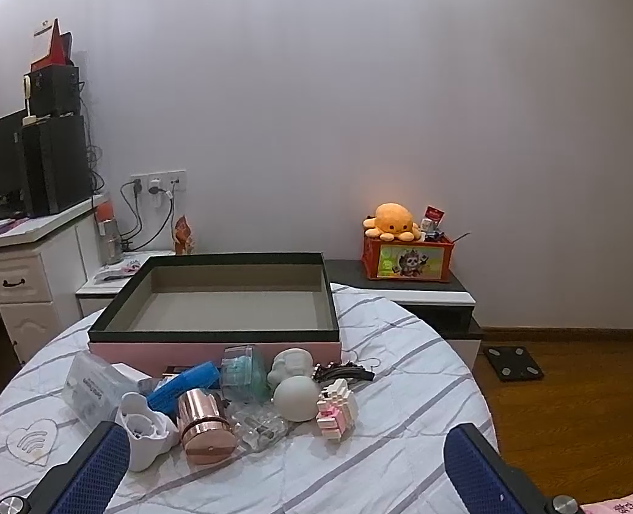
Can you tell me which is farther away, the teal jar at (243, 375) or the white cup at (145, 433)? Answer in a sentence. Between the teal jar at (243, 375) and the white cup at (145, 433), the more distant from the lens is the teal jar.
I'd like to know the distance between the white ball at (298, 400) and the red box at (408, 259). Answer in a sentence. The Euclidean distance from the white ball at (298, 400) to the red box at (408, 259) measures 1.14 meters.
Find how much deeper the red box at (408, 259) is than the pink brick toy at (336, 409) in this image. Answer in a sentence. The front-to-back separation from the pink brick toy at (336, 409) back to the red box at (408, 259) is 1.09 meters.
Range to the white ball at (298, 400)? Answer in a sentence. The estimated depth of the white ball at (298, 400) from the camera is 0.32 meters.
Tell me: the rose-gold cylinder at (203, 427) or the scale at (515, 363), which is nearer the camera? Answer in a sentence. Between the scale at (515, 363) and the rose-gold cylinder at (203, 427), the nearer to the camera turns out to be the rose-gold cylinder.
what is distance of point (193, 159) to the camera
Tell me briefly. The camera sees point (193, 159) at a depth of 1.45 meters.
